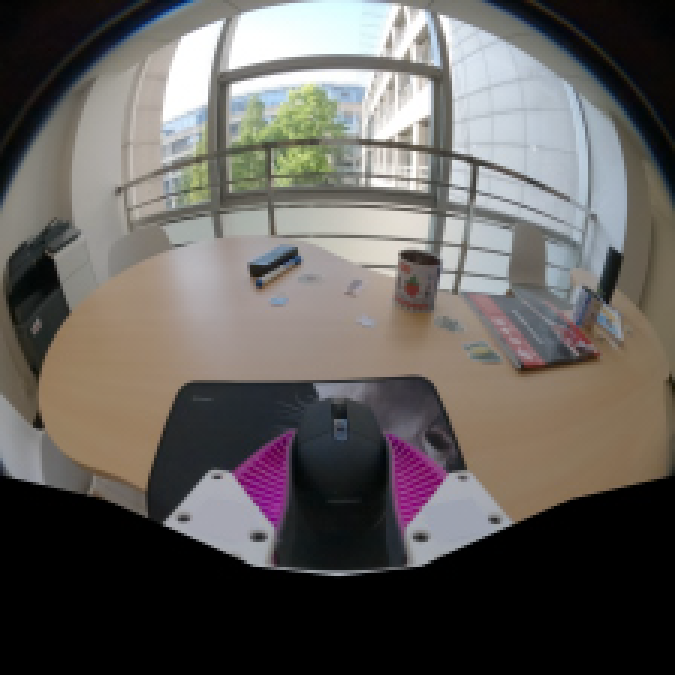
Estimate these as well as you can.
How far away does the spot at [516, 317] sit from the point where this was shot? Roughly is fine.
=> 16 in
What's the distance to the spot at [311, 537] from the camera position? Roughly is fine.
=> 6 in
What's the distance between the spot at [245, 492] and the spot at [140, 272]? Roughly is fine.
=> 31 in
